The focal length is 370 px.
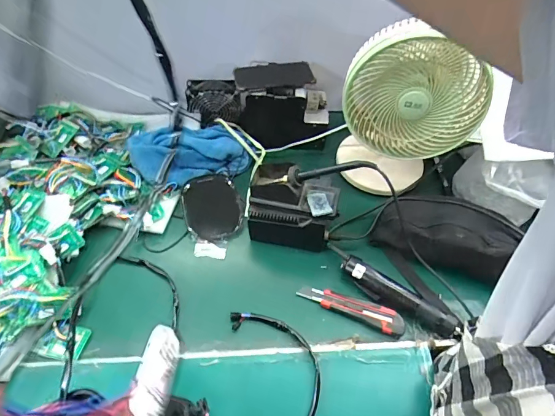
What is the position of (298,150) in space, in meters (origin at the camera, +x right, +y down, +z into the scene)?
(0.046, -0.129, 0.816)

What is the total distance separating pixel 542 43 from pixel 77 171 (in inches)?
29.32

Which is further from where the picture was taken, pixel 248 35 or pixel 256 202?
pixel 248 35

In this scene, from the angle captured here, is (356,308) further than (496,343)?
Yes

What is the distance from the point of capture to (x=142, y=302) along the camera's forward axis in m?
0.631

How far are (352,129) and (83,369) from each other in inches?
23.00

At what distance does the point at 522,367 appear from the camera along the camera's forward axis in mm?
249

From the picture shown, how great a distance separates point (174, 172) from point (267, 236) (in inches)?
9.06

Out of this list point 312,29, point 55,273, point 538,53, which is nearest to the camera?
point 538,53

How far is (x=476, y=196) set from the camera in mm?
754

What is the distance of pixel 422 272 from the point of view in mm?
662

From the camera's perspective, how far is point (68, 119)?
2.611ft

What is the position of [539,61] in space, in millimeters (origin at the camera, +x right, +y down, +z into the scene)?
(128, -71, 178)

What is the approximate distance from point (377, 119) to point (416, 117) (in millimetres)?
64

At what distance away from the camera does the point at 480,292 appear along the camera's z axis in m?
0.628

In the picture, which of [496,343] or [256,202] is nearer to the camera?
[496,343]

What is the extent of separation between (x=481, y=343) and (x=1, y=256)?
0.658 meters

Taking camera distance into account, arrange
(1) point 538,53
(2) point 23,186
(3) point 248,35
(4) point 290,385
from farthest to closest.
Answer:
(3) point 248,35
(2) point 23,186
(4) point 290,385
(1) point 538,53

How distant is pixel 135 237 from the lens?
2.267 ft

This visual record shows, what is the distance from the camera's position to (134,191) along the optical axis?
2.339ft

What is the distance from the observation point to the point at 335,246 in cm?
67.2

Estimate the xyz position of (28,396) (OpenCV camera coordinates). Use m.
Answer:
(-0.360, 0.273, 0.529)

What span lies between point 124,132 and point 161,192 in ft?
0.649
